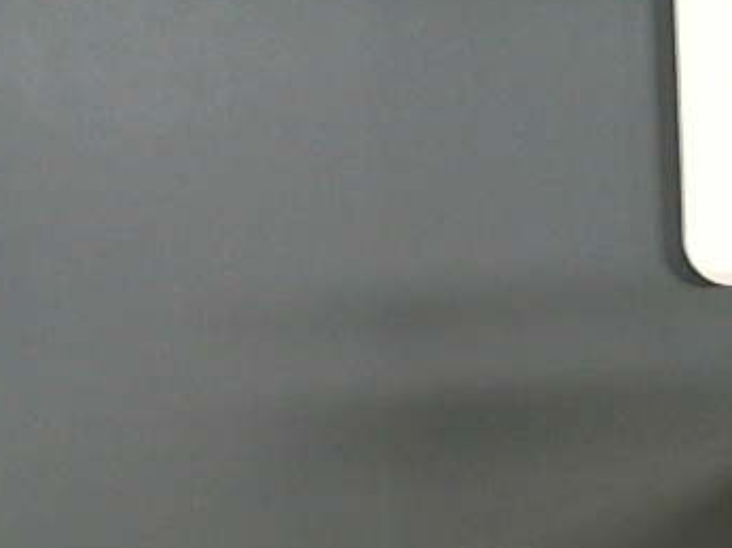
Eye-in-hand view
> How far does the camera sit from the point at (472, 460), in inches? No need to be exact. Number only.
23
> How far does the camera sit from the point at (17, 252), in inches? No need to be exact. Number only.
20
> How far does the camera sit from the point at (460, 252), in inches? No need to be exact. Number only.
22
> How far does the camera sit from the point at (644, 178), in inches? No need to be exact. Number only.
22
